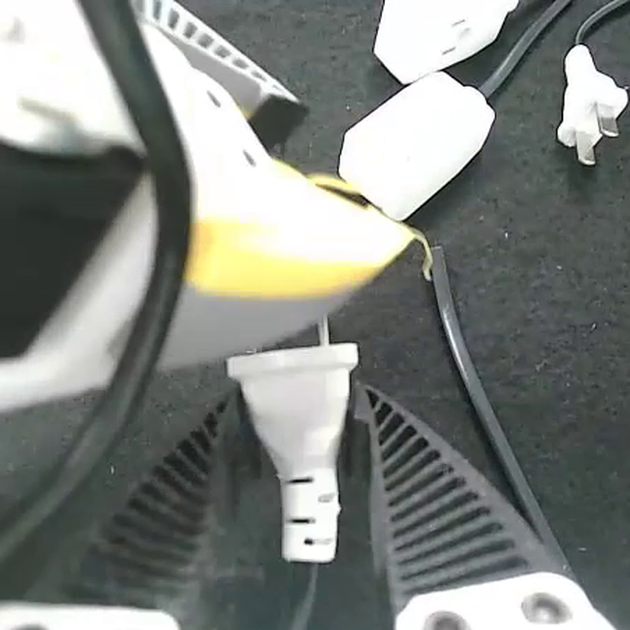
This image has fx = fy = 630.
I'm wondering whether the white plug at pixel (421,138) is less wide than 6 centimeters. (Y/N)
Y.
